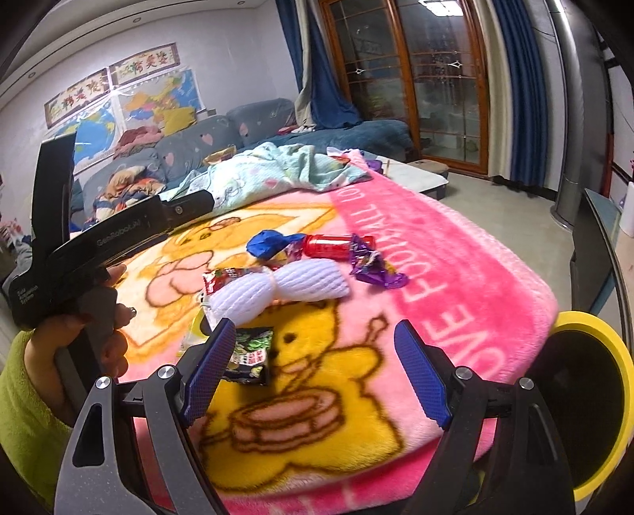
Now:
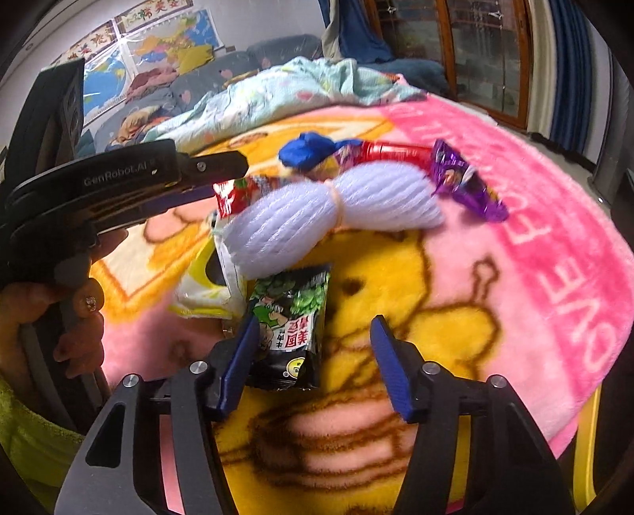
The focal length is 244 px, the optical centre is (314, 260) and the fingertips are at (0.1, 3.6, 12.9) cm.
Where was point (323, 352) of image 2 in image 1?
[271, 374]
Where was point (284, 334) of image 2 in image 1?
[247, 357]
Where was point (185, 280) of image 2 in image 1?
[187, 335]
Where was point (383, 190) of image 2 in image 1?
[304, 276]
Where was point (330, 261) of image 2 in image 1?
[277, 322]
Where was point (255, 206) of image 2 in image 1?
[227, 286]
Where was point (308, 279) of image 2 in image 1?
[258, 334]
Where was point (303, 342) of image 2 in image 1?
[260, 360]
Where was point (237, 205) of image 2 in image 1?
[216, 286]
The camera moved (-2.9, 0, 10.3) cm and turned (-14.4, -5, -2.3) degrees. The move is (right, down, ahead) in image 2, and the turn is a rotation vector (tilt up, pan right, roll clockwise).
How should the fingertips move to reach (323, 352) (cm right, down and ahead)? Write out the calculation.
Match in image 1: (271, 374)
Lens distortion: too large to triangulate
Estimated depth: about 12.5 cm
Right of the camera: about 0.5 cm
Down from the camera: about 5.0 cm
Offset = (right, down, depth) - fingertips = (0.5, 5.0, 12.5) - (0.1, 3.6, 12.9) = (0.4, 1.4, -0.4) cm
Would the fingertips close on that exact spot? maybe
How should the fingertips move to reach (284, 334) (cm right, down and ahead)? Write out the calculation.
Match in image 1: (247, 357)
Lens distortion: too large to triangulate
Estimated depth: about 11.7 cm
Right of the camera: about -1.5 cm
Down from the camera: about 3.7 cm
Offset = (right, down, depth) - fingertips = (-1.5, 3.7, 11.7) - (0.1, 3.6, 12.9) = (-1.6, 0.1, -1.2) cm
Would the fingertips close on that exact spot? yes
